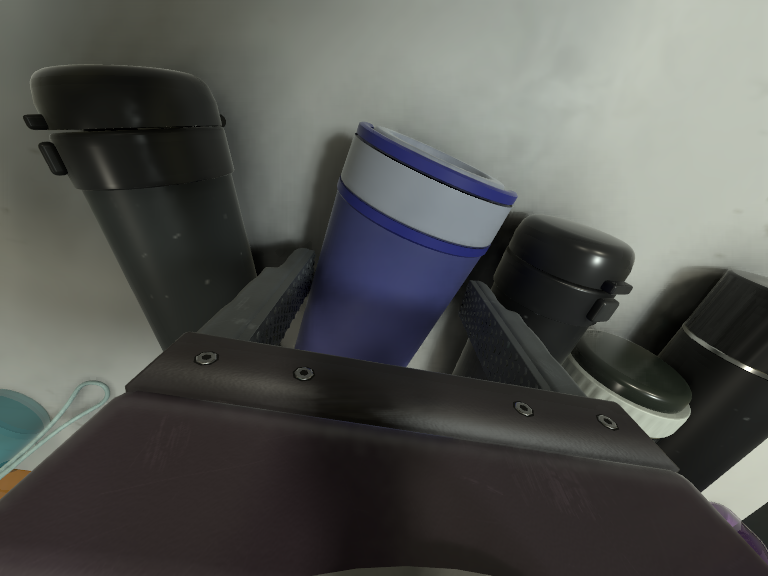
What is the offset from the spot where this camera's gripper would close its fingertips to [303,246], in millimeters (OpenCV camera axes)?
(-59, -26, 26)

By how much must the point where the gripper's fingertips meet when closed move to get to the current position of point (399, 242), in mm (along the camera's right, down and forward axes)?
(3, -16, -60)

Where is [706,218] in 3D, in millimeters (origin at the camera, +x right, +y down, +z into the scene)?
(209, -45, 199)

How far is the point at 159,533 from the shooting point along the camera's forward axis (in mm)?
37

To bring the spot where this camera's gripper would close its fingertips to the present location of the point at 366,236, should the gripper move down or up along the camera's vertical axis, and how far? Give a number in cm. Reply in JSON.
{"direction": "up", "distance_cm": 1.9}

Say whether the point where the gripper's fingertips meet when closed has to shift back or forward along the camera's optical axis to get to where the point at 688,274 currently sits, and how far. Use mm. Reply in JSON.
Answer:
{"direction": "forward", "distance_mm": 32}

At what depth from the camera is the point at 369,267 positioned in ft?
0.44

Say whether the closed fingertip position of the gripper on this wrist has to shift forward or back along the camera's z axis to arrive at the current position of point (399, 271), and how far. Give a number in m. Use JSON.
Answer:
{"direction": "back", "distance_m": 0.054}

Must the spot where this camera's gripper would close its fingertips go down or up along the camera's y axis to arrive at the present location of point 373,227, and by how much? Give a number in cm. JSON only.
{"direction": "up", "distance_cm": 2.2}

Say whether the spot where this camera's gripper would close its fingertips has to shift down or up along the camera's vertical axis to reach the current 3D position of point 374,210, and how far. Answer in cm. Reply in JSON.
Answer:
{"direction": "up", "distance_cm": 2.8}

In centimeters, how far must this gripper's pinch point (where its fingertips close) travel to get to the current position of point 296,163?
9.2

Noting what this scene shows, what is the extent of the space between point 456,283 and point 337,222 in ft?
0.21

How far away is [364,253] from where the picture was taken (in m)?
0.13

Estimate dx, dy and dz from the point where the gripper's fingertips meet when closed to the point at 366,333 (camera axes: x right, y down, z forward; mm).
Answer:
(-12, 25, -34)

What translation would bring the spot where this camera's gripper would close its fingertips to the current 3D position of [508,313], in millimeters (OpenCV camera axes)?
(56, 15, -39)

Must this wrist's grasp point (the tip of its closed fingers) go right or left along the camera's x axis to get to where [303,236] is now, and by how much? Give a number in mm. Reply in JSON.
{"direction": "left", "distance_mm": 58}

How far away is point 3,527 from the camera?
0.113ft

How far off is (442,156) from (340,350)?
0.388 feet

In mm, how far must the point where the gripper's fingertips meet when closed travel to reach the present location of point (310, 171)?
84
